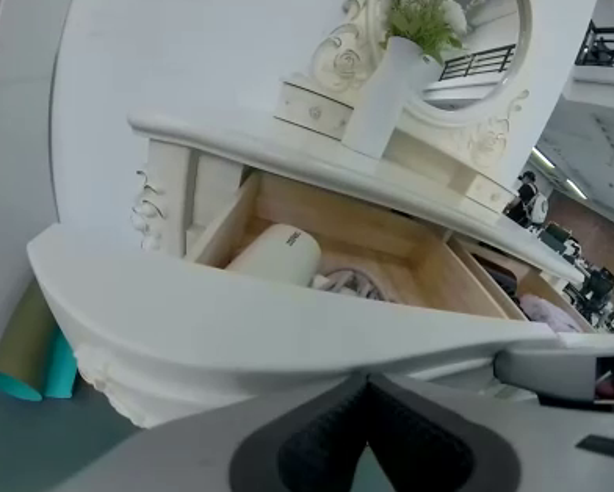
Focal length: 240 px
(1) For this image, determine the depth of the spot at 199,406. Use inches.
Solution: roughly 3.7 in
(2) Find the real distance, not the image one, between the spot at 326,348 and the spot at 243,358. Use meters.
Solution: roughly 0.037 m
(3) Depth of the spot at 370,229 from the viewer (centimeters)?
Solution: roughly 37.6 cm
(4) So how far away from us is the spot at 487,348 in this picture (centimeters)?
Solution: roughly 11.6 cm
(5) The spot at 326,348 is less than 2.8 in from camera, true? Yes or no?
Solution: no
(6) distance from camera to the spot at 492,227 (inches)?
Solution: roughly 11.9 in
